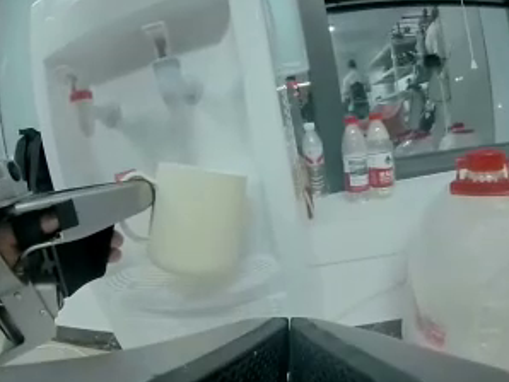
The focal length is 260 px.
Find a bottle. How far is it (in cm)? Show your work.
Pixel: (380, 147)
Endpoints: (377, 113), (383, 194)
Size in the image = √((383 − 377)² + (194 − 113)²) = 81 px
Actual size ≈ 21.9 cm
Depth = focal length × actual size ÷ size in the image = 260 × 21.9 ÷ 81 = 70.3 cm
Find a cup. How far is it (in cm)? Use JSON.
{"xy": [197, 217], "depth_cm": 22.1}
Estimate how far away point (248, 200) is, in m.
0.280
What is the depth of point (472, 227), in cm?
32.1
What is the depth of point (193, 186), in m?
0.217
